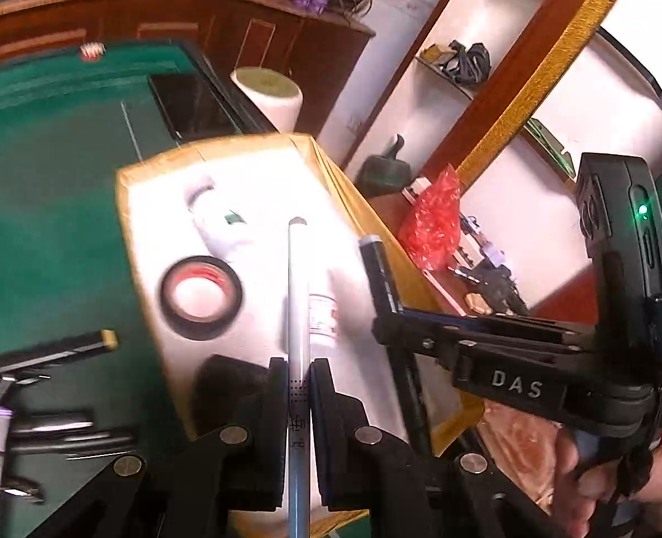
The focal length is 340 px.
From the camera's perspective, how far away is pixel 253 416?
8.8cm

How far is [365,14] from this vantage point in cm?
125.4

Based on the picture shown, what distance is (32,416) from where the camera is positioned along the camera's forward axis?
13.0cm

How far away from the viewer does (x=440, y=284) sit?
101.5cm

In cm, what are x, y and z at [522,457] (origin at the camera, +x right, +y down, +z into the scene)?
(56.4, 52.4, 75.5)

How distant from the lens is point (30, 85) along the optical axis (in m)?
0.276

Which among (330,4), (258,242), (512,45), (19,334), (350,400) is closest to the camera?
(350,400)

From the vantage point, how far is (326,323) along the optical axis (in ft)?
0.752

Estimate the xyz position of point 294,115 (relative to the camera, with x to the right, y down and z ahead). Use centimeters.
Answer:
(-11.6, -53.4, 109.9)

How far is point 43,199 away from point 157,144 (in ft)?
0.445

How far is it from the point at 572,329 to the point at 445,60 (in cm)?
110.5

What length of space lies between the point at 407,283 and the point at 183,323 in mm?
171

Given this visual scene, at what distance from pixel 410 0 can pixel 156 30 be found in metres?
1.014

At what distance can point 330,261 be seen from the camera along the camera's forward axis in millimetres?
290

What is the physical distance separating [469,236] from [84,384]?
1.172m

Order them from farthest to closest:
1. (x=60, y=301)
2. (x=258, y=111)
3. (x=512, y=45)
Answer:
1. (x=512, y=45)
2. (x=258, y=111)
3. (x=60, y=301)

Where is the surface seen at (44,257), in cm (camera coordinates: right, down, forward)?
(-21.7, -1.1, 19.4)

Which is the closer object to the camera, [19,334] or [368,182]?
[19,334]

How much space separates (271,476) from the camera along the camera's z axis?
6.7 centimetres

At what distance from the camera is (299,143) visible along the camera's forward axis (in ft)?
1.035

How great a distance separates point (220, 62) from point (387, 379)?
138.5 centimetres

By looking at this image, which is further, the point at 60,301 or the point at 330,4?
the point at 330,4

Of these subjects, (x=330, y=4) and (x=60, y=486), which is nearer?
(x=60, y=486)
